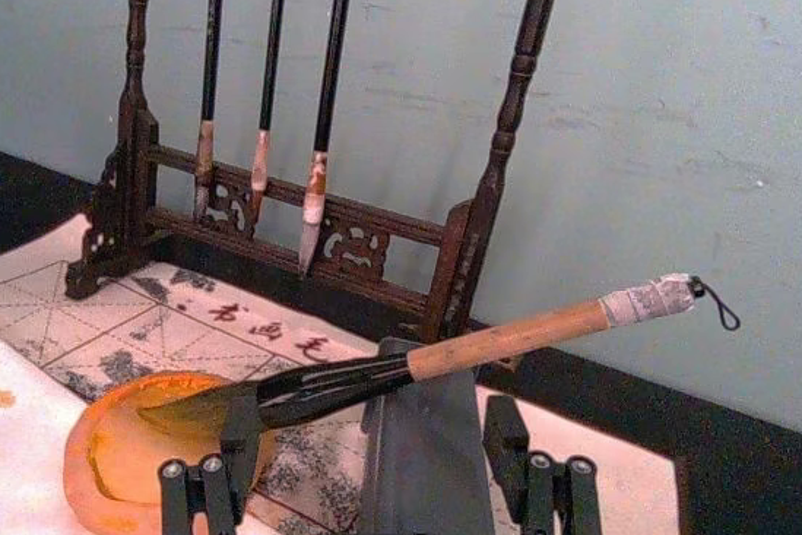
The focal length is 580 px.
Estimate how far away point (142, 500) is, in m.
0.24
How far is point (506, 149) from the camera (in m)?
0.30
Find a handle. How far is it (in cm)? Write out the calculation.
Pixel: (662, 297)
Edges: (408, 364), (689, 289)
Size in pixels = sqrt((689 - 408)^2 + (364 - 289)^2) = 291 px
Real size: about 10.4 cm
Distance from the camera = focal length * real size / size in pixels = 580 * 10.4 / 291 = 20.7 cm
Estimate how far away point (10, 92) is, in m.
0.64
